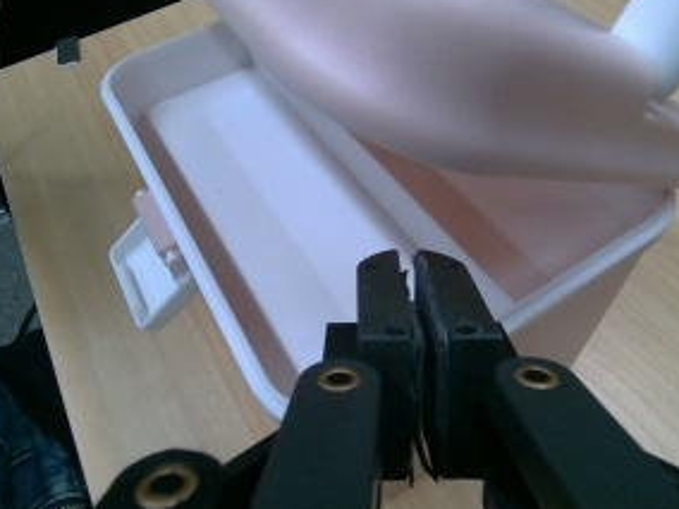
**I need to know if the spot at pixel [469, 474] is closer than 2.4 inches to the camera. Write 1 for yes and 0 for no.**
0

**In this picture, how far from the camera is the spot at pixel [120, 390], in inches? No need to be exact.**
12 inches

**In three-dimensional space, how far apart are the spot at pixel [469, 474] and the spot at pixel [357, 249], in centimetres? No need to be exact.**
13 centimetres

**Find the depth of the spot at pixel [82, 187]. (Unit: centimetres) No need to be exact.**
40 centimetres

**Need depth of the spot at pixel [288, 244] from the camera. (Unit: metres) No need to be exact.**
0.21 metres

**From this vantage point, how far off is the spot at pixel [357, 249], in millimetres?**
204 millimetres

